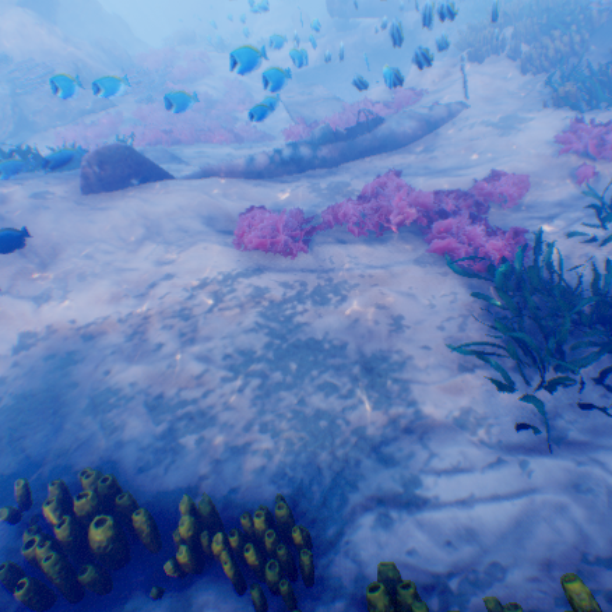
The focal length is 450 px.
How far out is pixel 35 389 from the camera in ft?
21.6

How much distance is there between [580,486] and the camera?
178 inches

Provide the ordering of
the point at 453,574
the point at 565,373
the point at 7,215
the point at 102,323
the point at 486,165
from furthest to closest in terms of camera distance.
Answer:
1. the point at 486,165
2. the point at 7,215
3. the point at 102,323
4. the point at 565,373
5. the point at 453,574

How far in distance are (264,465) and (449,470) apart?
2.04m

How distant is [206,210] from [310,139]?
3642 mm

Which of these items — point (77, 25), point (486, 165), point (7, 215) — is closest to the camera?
point (7, 215)

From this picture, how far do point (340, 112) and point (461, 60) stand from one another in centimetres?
488

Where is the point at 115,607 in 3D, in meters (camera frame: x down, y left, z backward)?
(2.63, 1.67, -4.31)

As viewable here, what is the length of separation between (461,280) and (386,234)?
1873 mm

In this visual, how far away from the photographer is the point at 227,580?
14.4ft

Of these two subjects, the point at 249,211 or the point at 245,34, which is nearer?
the point at 249,211

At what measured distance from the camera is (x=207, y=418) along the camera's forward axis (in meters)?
5.83

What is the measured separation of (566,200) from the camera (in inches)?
315

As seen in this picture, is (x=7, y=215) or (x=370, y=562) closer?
(x=370, y=562)

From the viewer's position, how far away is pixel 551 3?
49.4ft

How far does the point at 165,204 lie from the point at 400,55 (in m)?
19.6

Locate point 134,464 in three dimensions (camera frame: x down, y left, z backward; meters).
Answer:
(1.81, 1.97, -5.51)

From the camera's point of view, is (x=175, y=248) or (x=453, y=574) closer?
(x=453, y=574)

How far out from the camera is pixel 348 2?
21.4m

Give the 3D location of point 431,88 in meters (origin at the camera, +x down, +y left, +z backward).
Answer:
(-7.41, -4.26, -14.35)

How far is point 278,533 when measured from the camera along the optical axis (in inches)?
185

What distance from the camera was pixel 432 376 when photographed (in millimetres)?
5854

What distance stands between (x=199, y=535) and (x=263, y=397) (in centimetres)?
184
